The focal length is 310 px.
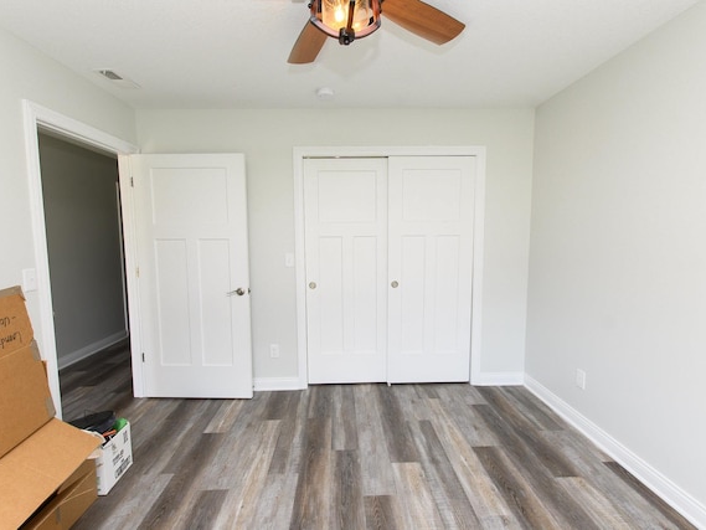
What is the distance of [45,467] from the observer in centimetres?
115

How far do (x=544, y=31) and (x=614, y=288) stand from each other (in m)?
1.47

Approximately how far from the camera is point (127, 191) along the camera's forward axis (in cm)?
241

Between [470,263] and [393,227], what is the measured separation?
2.40ft

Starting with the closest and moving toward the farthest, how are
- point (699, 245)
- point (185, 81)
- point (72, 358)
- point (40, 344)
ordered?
point (699, 245)
point (40, 344)
point (185, 81)
point (72, 358)

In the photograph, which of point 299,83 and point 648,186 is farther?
point 299,83

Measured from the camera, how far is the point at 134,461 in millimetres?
1839

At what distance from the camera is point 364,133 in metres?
2.53

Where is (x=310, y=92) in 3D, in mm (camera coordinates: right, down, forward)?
(-304, -1233, 2218)

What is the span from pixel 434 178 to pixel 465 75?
0.77 m

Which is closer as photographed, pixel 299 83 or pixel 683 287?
pixel 683 287

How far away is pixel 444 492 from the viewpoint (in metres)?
1.61

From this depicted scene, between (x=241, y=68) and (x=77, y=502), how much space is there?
2349 millimetres

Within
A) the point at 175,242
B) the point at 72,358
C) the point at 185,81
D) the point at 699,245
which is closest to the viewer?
the point at 699,245

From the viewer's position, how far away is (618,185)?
71.5 inches

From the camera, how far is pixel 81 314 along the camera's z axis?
3463mm

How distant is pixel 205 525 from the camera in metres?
1.43

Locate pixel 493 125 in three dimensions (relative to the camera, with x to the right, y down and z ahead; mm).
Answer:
(1145, -1138, 2553)

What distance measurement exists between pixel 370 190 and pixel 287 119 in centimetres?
87

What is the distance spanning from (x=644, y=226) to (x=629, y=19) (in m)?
1.02

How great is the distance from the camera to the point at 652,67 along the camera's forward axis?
1612 mm

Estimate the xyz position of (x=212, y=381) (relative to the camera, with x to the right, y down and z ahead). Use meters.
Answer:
(-1.15, 0.95, 2.53)

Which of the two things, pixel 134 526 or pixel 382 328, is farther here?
pixel 382 328
